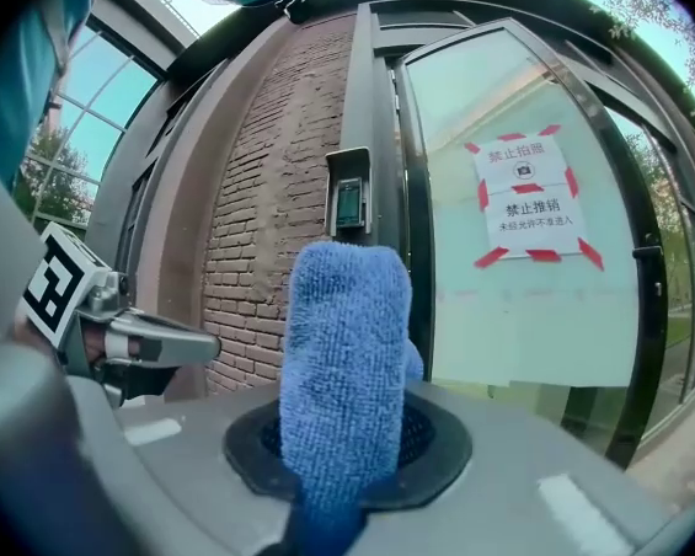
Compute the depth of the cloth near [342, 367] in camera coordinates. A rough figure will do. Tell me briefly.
Relative to the camera, the cloth near [342, 367] sits at a depth of 2 in.
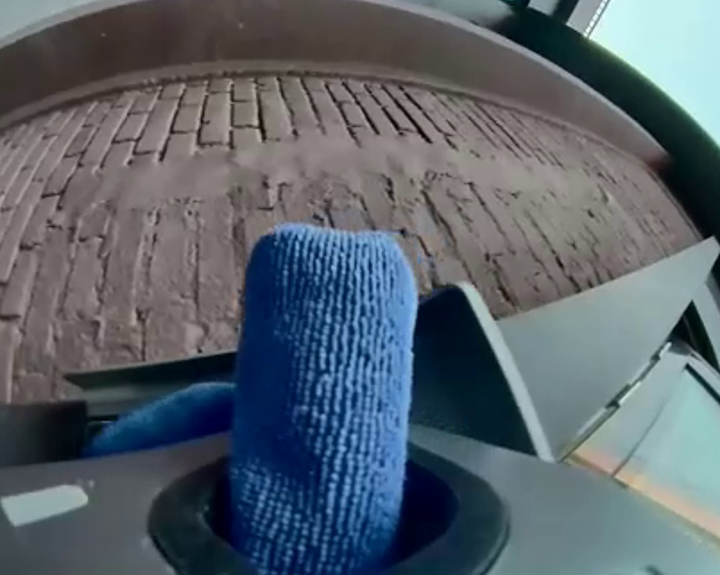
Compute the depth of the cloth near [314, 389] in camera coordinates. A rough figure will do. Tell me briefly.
Relative to the camera, the cloth near [314, 389] sits at a depth of 2 in.
